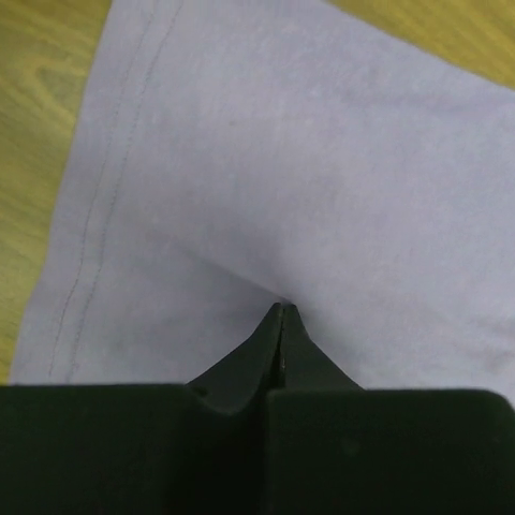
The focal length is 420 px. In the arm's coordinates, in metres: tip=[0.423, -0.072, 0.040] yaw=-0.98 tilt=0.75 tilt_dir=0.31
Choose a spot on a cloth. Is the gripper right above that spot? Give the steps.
Cloth: at (270, 150)
Going straight down, the gripper lands at: (271, 300)
Error right in the image ≈ 0.000 m
Error up in the image ≈ 0.059 m
Image right, in the arm's axes = (cos(yaw), sin(yaw)) = (cos(-0.98), sin(-0.98)) = (0.557, -0.830)
Image up, in the arm's axes = (-sin(yaw), cos(yaw)) = (0.830, 0.557)
Move = error right × image right + error up × image up = 0.000 × (0.557, -0.830) + 0.059 × (0.830, 0.557) = (0.049, 0.033) m
New position = tip + move = (0.423, -0.072) + (0.049, 0.033) = (0.472, -0.039) m
Length of the move = √(0.049² + 0.033²) = 0.059 m
Lined up (within 0.02 m)? 0.059 ≥ 0.02, so no
